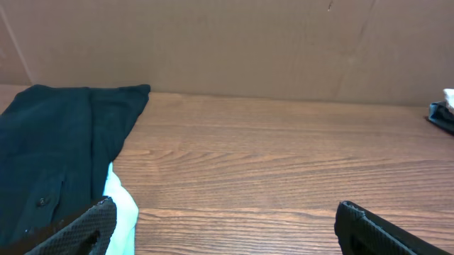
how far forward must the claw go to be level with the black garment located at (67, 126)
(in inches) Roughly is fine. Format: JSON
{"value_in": 11}
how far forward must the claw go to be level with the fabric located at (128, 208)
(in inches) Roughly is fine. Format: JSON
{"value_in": 5}
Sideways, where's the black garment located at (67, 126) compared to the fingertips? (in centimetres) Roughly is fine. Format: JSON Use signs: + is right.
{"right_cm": -28}
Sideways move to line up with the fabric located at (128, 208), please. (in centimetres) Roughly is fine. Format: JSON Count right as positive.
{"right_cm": -12}
